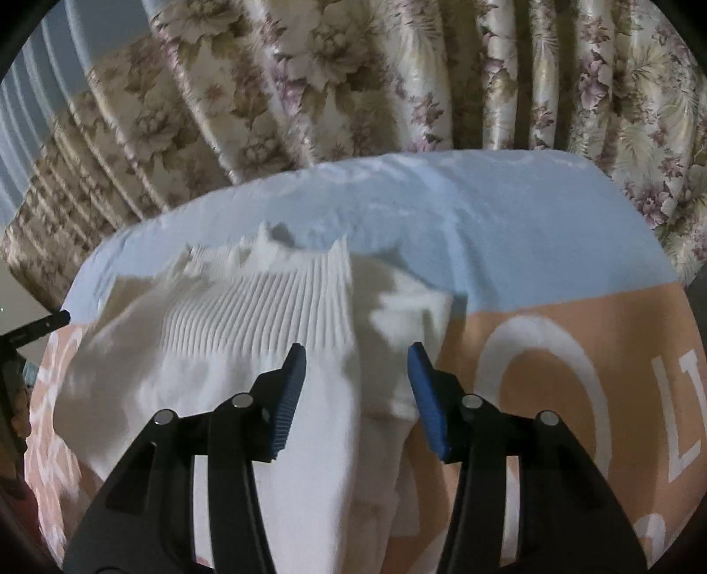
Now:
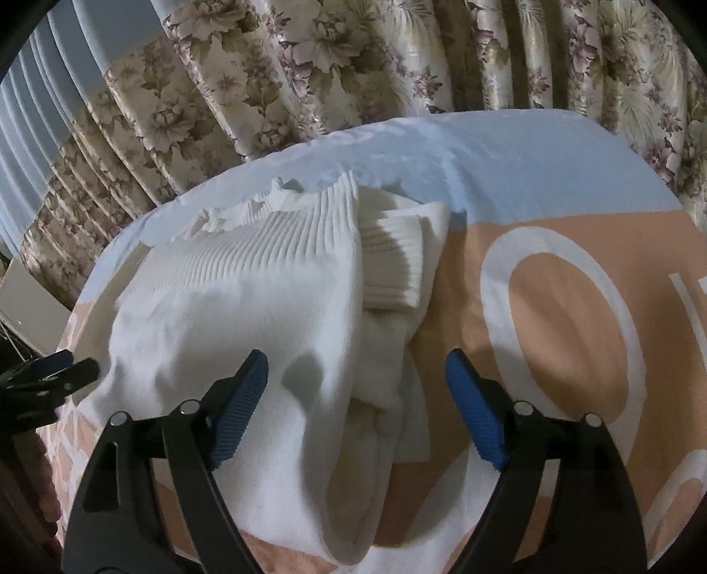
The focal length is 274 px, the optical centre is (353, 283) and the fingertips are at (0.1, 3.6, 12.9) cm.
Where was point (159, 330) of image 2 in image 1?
[151, 399]
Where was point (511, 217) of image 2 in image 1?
[511, 303]
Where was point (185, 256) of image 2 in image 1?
[170, 313]
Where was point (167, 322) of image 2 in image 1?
[158, 391]
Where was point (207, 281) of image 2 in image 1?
[196, 355]
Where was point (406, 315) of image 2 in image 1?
[404, 422]
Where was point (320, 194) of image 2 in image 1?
[313, 262]
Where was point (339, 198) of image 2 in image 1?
[333, 280]
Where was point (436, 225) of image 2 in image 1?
[438, 320]
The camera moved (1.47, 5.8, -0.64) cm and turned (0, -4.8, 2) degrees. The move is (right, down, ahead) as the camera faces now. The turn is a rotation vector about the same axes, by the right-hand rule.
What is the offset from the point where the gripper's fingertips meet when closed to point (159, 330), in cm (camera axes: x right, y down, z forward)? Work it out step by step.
Same point in image 1: (151, 399)
Lens distortion: too large to triangulate
Depth by eye ~ 18.1 cm
Right of the camera ~ -15.9 cm
Down from the camera ~ 3.9 cm
From the fingertips = (right, down, depth) - fingertips = (-15.9, 3.9, 18.1) - (0.1, 3.6, 12.9) = (-16.0, 0.3, 5.2) cm
Between the fingers? no
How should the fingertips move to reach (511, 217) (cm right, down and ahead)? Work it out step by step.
Same point in image 1: (511, 303)
Lens distortion: too large to triangulate
Depth by eye ~ 16.9 cm
Right of the camera ~ 11.3 cm
Down from the camera ~ -4.7 cm
From the fingertips = (right, down, depth) - fingertips = (11.3, -4.7, 16.9) - (0.1, 3.6, 12.9) = (11.2, -8.3, 4.0) cm
Between the fingers? no
